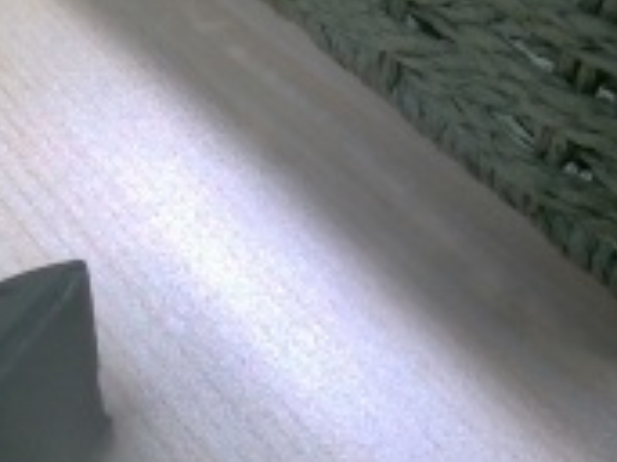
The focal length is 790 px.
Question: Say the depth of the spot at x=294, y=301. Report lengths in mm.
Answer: 109 mm

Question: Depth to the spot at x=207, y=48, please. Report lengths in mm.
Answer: 133 mm

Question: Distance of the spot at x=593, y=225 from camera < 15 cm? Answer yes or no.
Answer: yes

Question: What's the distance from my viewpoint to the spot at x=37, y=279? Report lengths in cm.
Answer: 8.3 cm

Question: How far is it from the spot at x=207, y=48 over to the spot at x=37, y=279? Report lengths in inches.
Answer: 2.4 in

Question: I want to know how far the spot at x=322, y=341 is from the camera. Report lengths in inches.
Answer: 4.2 in

